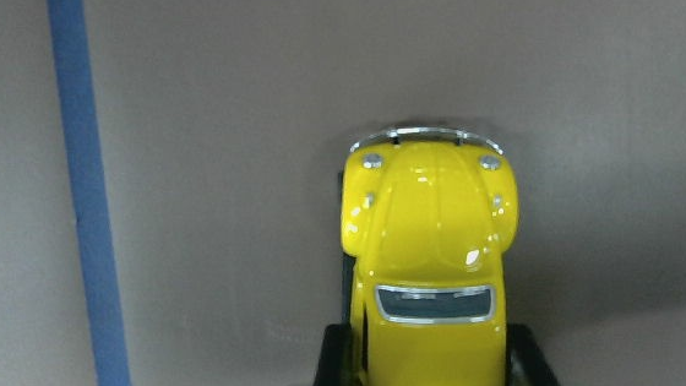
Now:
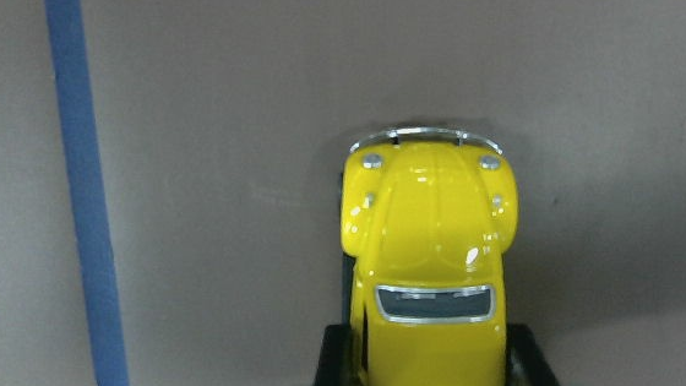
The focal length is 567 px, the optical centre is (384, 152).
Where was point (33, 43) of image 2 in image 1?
[51, 163]
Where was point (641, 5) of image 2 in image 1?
[657, 126]
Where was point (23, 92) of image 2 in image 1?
[41, 211]
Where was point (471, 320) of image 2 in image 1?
moved
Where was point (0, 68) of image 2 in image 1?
[18, 187]
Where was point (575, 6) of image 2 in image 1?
[591, 127]
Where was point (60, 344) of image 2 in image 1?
out of view
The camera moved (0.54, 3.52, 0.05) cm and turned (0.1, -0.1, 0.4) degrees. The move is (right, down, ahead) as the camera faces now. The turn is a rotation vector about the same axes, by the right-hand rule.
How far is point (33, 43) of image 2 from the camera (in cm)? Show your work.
Same point in image 1: (51, 163)
Lens distortion: small
With the camera's turn undone = (51, 163) rotated by (-0.1, 0.1, -0.4) degrees = (52, 166)
Disparity in y = 166 - 43 = 123 px
Pixels from centre = 166 - 152 = 14 px
Depth = (focal length · move down - pixels from centre · move ahead) / disparity = (567 · 3.52 - 14 · 0.05) / 123 = (1995.84 - 0.7) / 123 = 1995.14 / 123 = 16.2 cm
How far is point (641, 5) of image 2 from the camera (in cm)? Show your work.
Same point in image 1: (657, 126)
Lens distortion: small
With the camera's turn undone = (657, 126) rotated by (-0.1, 0.1, -0.4) degrees = (658, 125)
Disparity in y = 125 - 5 = 120 px
Pixels from centre = 125 - 152 = -27 px
Depth = (focal length · move down - pixels from centre · move ahead) / disparity = (567 · 3.52 - (-27) · 0.05) / 120 = (1995.84 - (-1.35)) / 120 = 1997.19 / 120 = 16.6 cm
